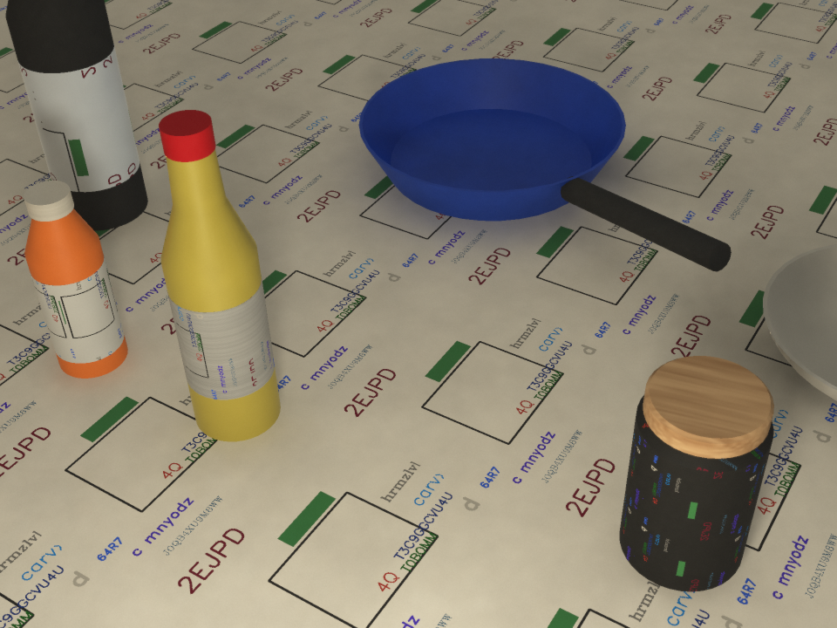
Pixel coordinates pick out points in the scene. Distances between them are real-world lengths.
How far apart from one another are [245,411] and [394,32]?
0.64 metres

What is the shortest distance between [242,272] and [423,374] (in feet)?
0.60

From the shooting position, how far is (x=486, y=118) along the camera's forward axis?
3.525ft

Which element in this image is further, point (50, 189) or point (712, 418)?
point (50, 189)

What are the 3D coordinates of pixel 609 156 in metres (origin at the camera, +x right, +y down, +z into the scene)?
(0.163, -0.135, 0.937)

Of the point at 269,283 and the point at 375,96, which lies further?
the point at 375,96

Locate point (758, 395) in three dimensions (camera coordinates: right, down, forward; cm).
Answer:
(18.3, 4.4, 58.9)

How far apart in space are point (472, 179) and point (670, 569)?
45.9cm

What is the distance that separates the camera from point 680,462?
22.79 inches

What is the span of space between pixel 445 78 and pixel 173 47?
1.110ft

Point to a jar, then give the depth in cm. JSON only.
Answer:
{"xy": [695, 472], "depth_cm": 57.7}

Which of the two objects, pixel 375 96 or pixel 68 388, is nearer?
pixel 68 388

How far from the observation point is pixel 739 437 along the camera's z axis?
1.858ft

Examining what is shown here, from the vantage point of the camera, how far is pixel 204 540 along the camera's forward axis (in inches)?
27.03

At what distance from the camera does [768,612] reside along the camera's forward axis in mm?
635

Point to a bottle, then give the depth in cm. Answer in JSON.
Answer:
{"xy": [215, 290], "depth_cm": 66.8}

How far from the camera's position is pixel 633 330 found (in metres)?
0.83

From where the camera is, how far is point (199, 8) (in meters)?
1.30

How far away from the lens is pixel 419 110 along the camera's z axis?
1.07 metres
